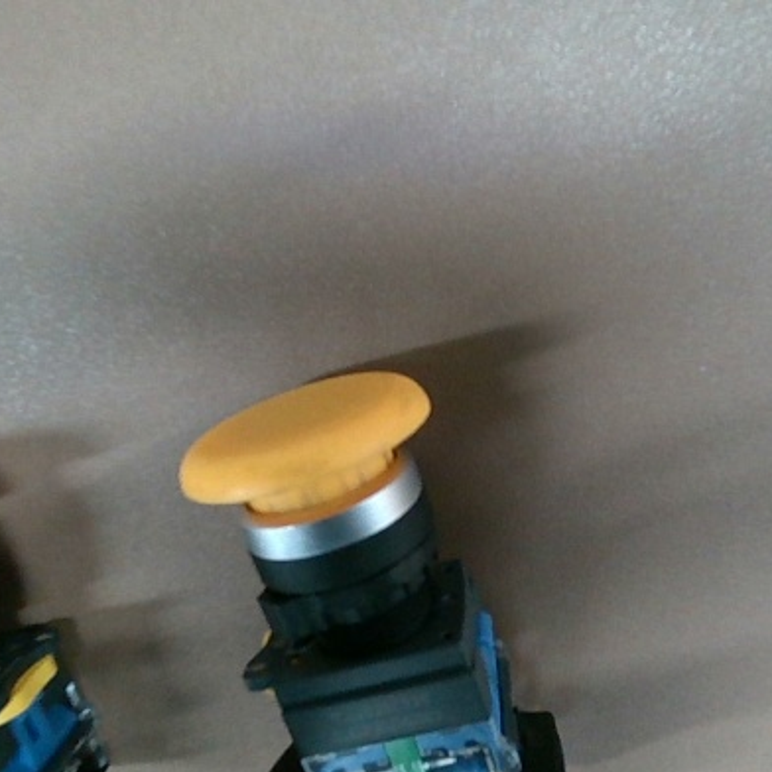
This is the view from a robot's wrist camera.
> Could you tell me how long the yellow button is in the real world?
Around 4.0 centimeters long.
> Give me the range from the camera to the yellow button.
Somewhere near 11.2 centimeters.
